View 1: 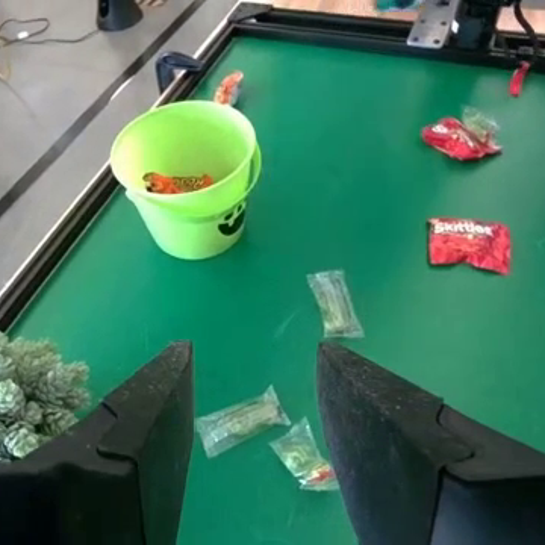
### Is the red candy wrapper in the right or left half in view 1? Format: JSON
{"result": "right"}

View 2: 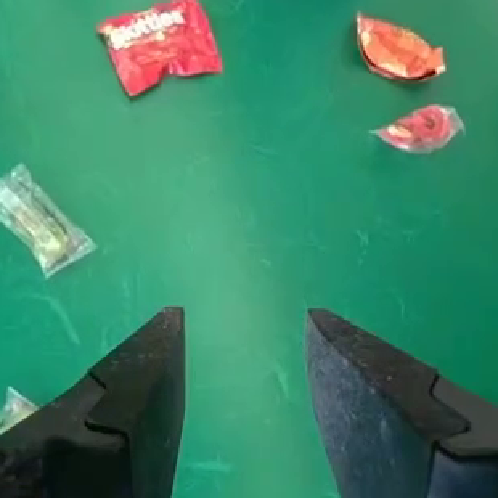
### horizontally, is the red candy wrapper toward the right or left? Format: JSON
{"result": "left"}

